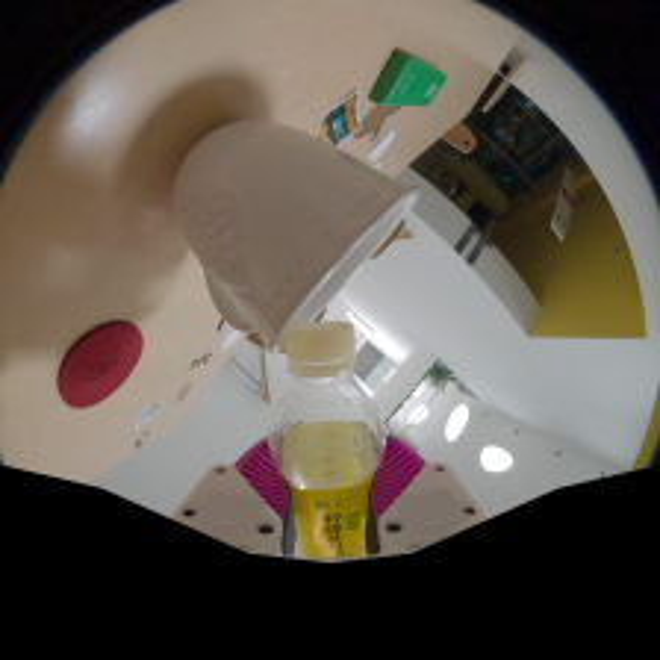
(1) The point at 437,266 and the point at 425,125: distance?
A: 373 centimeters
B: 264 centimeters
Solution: A
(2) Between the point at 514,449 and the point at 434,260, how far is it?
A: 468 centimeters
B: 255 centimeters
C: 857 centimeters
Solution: A
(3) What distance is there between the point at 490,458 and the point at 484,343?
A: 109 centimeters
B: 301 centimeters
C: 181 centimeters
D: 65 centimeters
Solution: B
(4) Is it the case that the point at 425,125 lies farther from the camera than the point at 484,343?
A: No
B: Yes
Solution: A
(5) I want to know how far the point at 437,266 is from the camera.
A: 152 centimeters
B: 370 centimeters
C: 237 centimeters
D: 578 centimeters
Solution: B
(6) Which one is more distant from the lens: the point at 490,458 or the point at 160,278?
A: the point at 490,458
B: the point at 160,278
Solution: A
